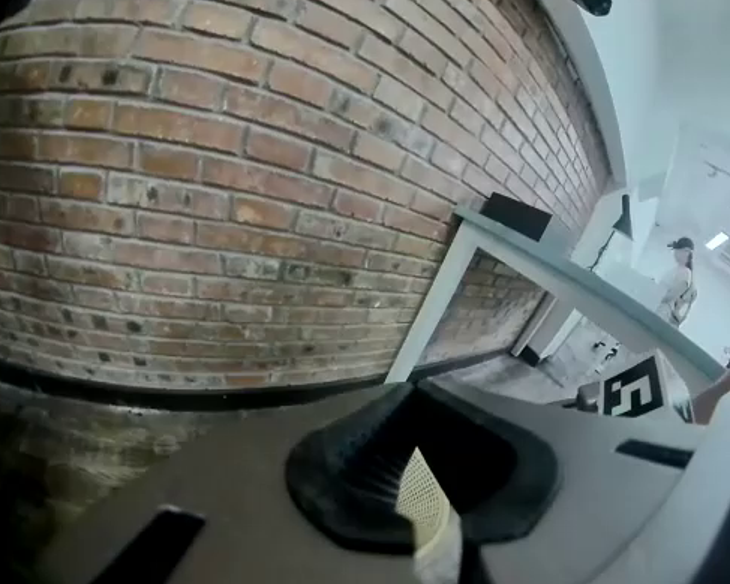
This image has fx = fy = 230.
Q1. Is the point at column 609, row 229 nearer to the point the photo was taken from than the point at column 311, row 231?
A1. No.

Q2. The point at column 375, row 325 or the point at column 517, row 286, which one's closer? Tell me briefly.
A2. The point at column 375, row 325.

Q3. Which of these two is further from the camera: the point at column 595, row 303, the point at column 541, row 107? Answer in a sentence.
A3. The more distant is the point at column 541, row 107.

Q4. From where this photo was taken, how far away is the point at column 309, row 174? A rough figure will do. Tell me briefly.
A4. About 0.39 meters.

